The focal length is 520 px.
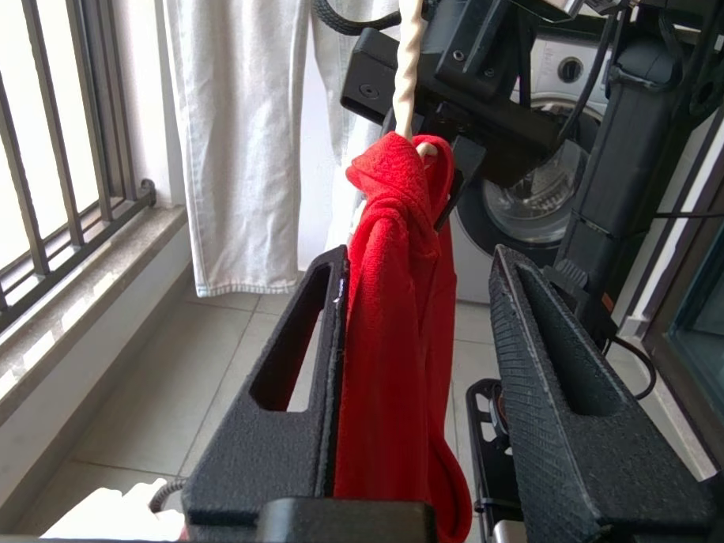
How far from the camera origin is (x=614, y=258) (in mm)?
456

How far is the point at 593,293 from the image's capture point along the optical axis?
0.474 metres

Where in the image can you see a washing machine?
[541,204]

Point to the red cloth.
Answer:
(390,345)

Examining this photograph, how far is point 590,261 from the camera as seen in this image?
0.470m

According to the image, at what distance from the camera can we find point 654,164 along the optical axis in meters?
0.412
